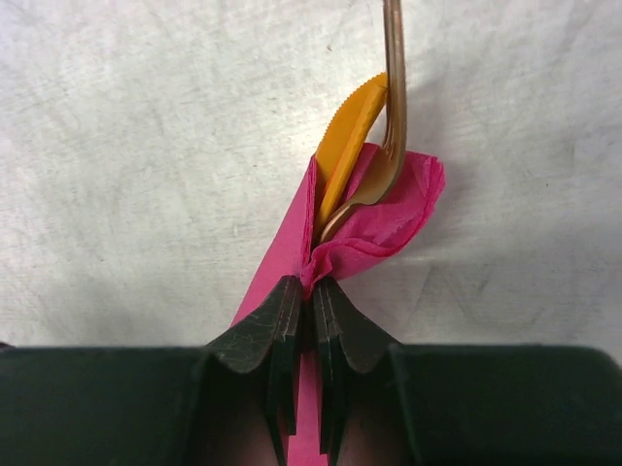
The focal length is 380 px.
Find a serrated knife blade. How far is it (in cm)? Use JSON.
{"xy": [350, 141], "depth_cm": 13.2}
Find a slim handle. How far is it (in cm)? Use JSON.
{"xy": [392, 87], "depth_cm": 12.3}
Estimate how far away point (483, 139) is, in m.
0.144
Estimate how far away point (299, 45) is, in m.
0.166
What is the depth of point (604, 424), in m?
0.029
